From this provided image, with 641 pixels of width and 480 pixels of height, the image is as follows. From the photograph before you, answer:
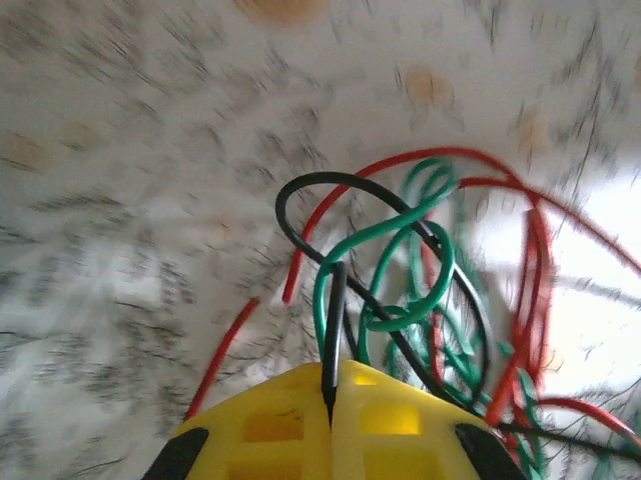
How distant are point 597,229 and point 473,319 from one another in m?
0.07

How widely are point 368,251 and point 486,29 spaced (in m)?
0.10

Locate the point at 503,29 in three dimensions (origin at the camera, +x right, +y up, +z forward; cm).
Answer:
(7.2, 8.5, 15.4)

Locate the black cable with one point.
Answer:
[335,300]

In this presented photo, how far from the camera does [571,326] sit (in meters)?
0.15

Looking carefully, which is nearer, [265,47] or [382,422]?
[382,422]

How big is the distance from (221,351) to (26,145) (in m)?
0.09

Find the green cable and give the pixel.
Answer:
[401,236]

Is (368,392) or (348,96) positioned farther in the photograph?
(348,96)

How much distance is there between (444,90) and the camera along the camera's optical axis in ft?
0.49

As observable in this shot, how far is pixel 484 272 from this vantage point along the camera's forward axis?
14.9 centimetres

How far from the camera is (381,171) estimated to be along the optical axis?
14.4cm

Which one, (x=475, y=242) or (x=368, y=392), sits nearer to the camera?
(x=368, y=392)

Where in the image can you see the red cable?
[531, 250]

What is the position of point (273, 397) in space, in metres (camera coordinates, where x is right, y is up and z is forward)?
(-0.010, -0.030, 0.074)

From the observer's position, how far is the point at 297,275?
0.450ft

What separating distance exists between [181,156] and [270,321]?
0.06 meters

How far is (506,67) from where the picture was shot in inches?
6.06

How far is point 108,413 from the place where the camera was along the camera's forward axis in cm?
12.6

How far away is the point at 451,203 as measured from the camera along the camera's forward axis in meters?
0.15
